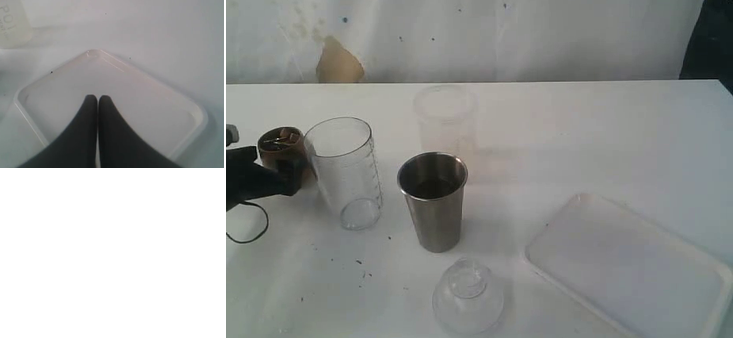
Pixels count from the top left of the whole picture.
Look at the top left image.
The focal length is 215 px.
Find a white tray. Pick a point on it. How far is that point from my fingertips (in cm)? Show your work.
Where the fingertips would meet: pixel (97, 120), depth: about 12.0 cm
White tray: pixel (198, 115), depth: about 27.9 cm
Forward = object depth - fingertip depth = 27.9 - 12.0 = 15.9 cm
Right of the fingertips: about 13.1 cm
Down from the fingertips: about 3.7 cm
Distance = sqrt(forward^2 + right^2 + down^2) = sqrt(15.9^2 + 13.1^2 + 3.7^2) = 20.9 cm
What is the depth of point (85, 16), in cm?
57.0
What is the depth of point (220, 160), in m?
0.235
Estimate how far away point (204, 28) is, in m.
0.438
